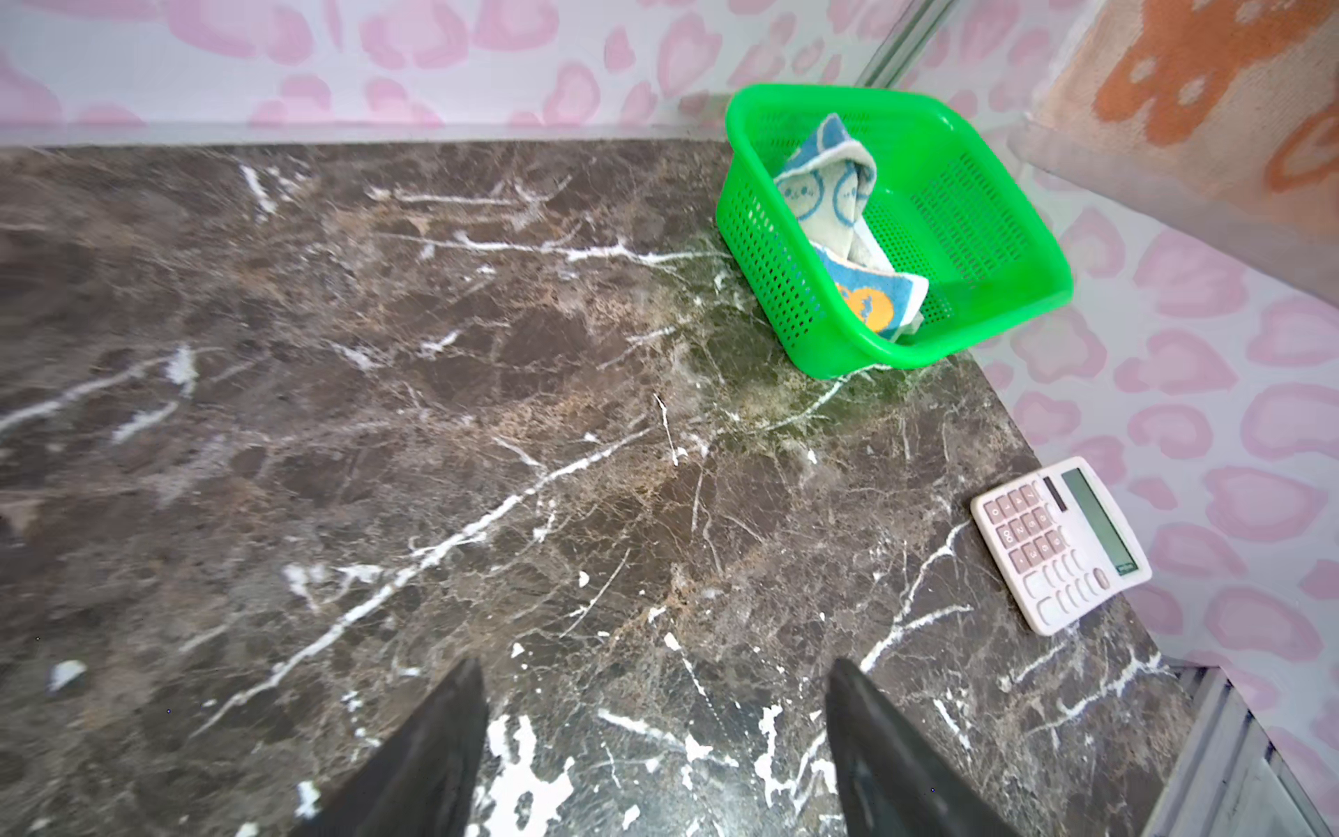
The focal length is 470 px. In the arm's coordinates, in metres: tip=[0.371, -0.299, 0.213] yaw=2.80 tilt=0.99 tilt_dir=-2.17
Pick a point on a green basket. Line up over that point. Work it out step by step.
Green basket: pixel (782, 291)
Spot straight below the gripper: (517, 680)
Offset right in the image ≈ 0.180 m
Offset up in the image ≈ 0.272 m
Image right, in the arm's axes = (cos(yaw), sin(yaw)) = (cos(2.80), sin(2.80)) = (-0.942, 0.335)
Image up, in the arm's axes = (-sin(yaw), cos(yaw)) = (-0.335, -0.942)
Move = offset right × image right + offset up × image up = 0.180 × (-0.942, 0.335) + 0.272 × (-0.335, -0.942) = (-0.261, -0.196) m
New position = tip + move = (0.371, -0.299) + (-0.261, -0.196) = (0.110, -0.495) m
Length of the move = √((-0.261)² + (-0.196)²) = 0.326 m
Already lined up (within 0.02 m)? 0.326 ≥ 0.02, so no
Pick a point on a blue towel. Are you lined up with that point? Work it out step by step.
Blue towel: pixel (835, 197)
Spot straight below the gripper: (517, 680)
Offset right in the image ≈ 0.219 m
Offset up in the image ≈ 0.351 m
Image right, in the arm's axes = (cos(yaw), sin(yaw)) = (cos(2.80), sin(2.80)) = (-0.942, 0.335)
Image up, in the arm's axes = (-sin(yaw), cos(yaw)) = (-0.335, -0.942)
Move = offset right × image right + offset up × image up = 0.219 × (-0.942, 0.335) + 0.351 × (-0.335, -0.942) = (-0.324, -0.257) m
New position = tip + move = (0.371, -0.299) + (-0.324, -0.257) = (0.047, -0.556) m
Length of the move = √((-0.324)² + (-0.257)²) = 0.414 m
Lined up (within 0.02 m)? 0.414 ≥ 0.02, so no
